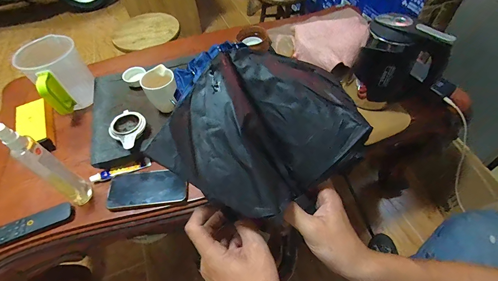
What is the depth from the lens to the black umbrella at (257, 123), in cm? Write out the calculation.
Edges: (315, 65), (208, 200)
Actual span across the line of sight ≈ 21.1 cm
Span in the image = √((315 - 208)² + (200 - 65)²) = 172 px
Focal length ≈ 260 px
Depth = focal length · actual span / span in the image = 260 · 21.1 / 172 = 31.9 cm
